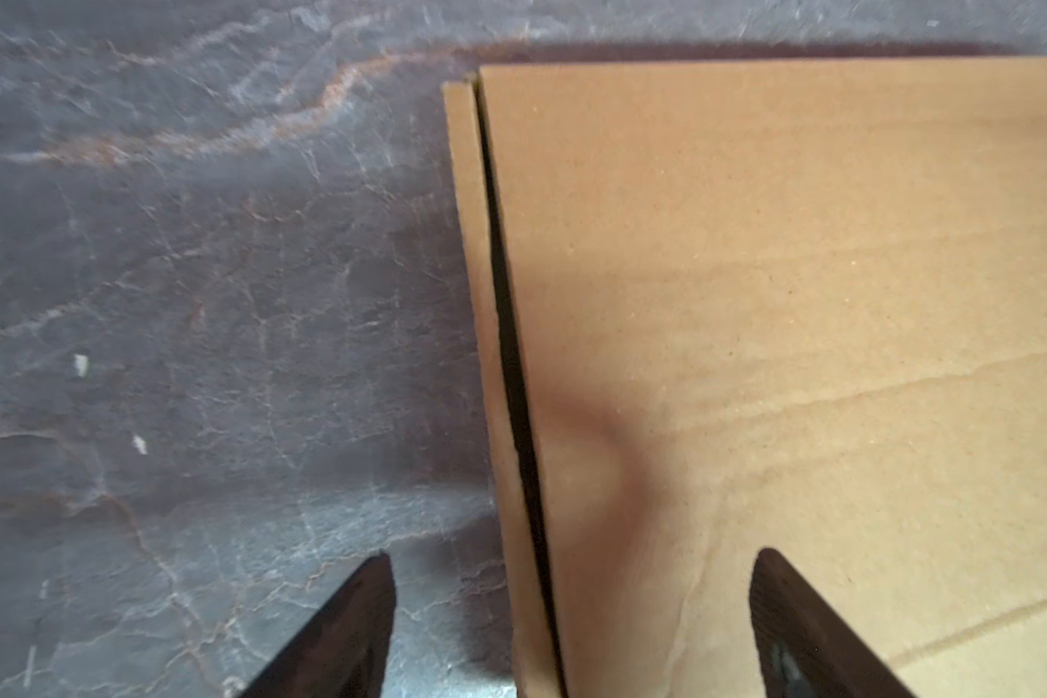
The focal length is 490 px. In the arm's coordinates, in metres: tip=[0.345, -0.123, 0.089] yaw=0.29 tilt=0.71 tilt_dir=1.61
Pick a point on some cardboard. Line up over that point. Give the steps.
Cardboard: at (894, 341)
Spot straight below the gripper: (548, 555)
Error right in the picture: about 0.104 m
Error up in the picture: about 0.049 m
Picture right, in the arm's axes = (cos(yaw), sin(yaw)) = (cos(0.29), sin(0.29)) = (0.958, 0.286)
Picture up, in the arm's axes = (-sin(yaw), cos(yaw)) = (-0.286, 0.958)
Move = error right * picture right + error up * picture up = 0.104 * (0.958, 0.286) + 0.049 * (-0.286, 0.958) = (0.086, 0.077) m
New position = tip + move = (0.345, -0.123) + (0.086, 0.077) = (0.431, -0.046) m
Distance to move = sqrt(0.086^2 + 0.077^2) = 0.115 m
Lined up before the move (within 0.02 m)? 0.115 >= 0.02, so no
